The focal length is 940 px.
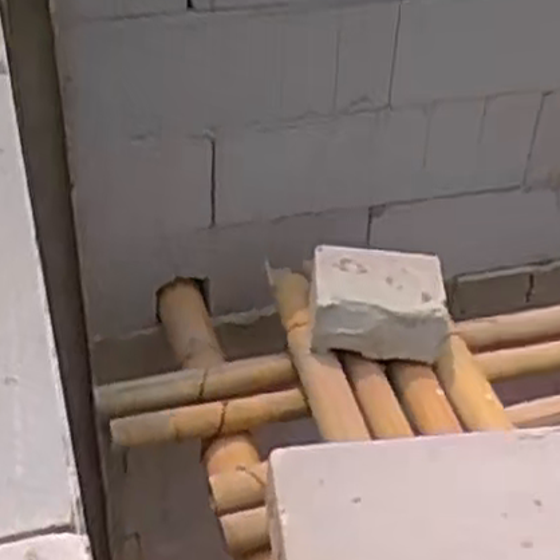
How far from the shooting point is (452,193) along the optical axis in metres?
1.720

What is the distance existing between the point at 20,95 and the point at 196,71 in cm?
26.0

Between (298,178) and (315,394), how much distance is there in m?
0.382

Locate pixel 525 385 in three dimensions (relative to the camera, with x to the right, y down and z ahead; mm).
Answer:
(389, 166, 1504)

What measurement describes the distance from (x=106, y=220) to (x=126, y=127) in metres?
0.201

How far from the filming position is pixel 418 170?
1.656 meters

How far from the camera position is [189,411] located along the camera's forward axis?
1.427 m

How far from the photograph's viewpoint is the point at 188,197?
1.570 m

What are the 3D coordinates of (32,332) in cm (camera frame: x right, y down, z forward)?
(-17.9, 3.8, 68.1)

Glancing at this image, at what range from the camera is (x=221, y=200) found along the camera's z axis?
62.68 inches

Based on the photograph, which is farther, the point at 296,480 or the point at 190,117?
the point at 190,117

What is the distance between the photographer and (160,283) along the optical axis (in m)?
1.708

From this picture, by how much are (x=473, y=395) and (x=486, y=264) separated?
19.32 inches

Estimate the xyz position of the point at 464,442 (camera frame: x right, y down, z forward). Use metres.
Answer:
(0.203, 0.179, 1.047)

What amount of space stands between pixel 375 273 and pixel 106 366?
0.491 meters

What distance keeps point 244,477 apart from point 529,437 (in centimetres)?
42.7

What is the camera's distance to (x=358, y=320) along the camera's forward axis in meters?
1.382

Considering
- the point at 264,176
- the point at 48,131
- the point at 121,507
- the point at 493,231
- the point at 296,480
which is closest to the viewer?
the point at 296,480

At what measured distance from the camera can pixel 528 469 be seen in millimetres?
1029

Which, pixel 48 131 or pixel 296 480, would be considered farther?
pixel 48 131

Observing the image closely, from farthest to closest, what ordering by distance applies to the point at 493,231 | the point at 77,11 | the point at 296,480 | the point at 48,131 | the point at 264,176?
1. the point at 493,231
2. the point at 264,176
3. the point at 48,131
4. the point at 77,11
5. the point at 296,480

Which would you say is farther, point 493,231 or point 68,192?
point 493,231

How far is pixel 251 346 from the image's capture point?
1740 millimetres
